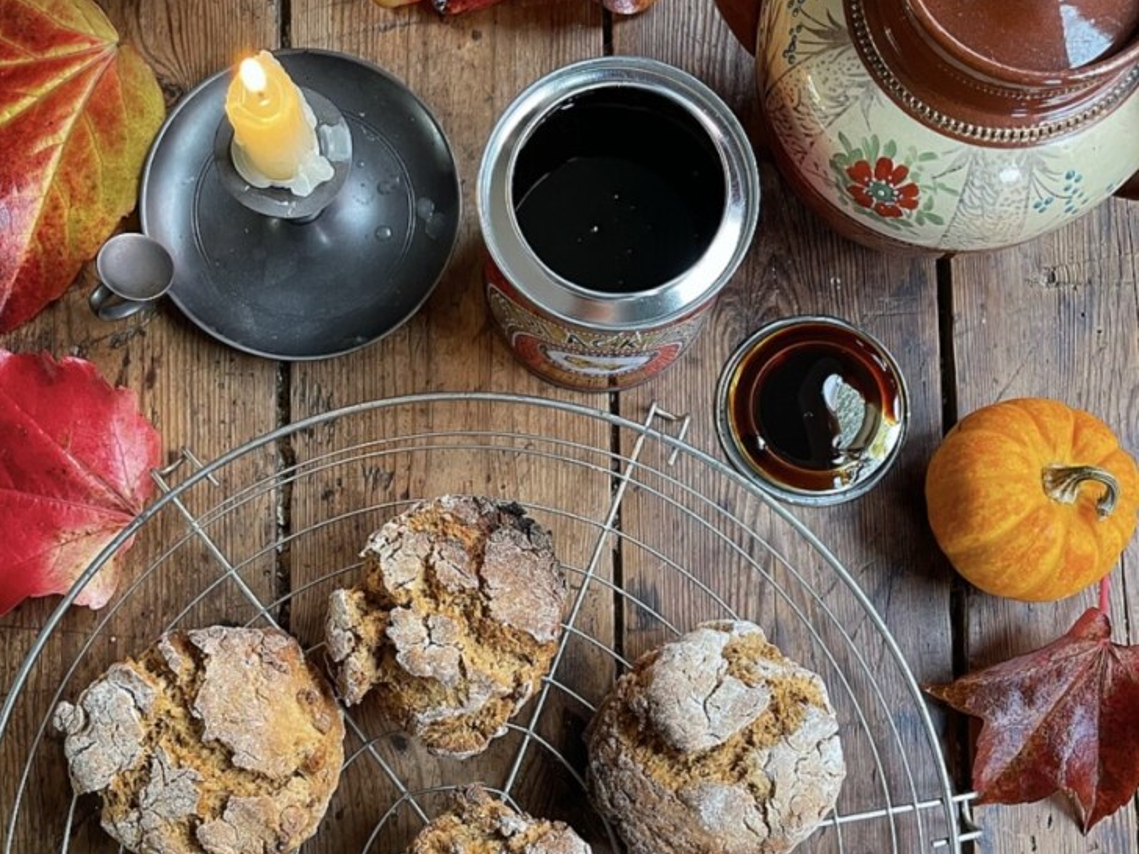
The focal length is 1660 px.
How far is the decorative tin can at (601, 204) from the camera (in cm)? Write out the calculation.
Opposite edges: (618, 58), (618, 390)
True span ≈ 9.6 cm
Span in the image = 390 − 58 = 332 px
Distance from the camera = focal length × true span / span in the image = 1660 × 9.6 / 332 = 48.0 cm
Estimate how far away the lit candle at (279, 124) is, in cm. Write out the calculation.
Opposite edges: (253, 54), (301, 196)
True span ≈ 4.4 cm
Span in the image = √((301 − 253)² + (196 − 54)²) = 150 px
Distance from the camera = focal length × true span / span in the image = 1660 × 4.4 / 150 = 48.7 cm
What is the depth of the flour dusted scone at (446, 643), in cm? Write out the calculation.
Opposite edges: (445, 495), (445, 756)
True span ≈ 7.5 cm
Span in the image = 756 − 495 = 261 px
Distance from the camera = focal length × true span / span in the image = 1660 × 7.5 / 261 = 47.7 cm
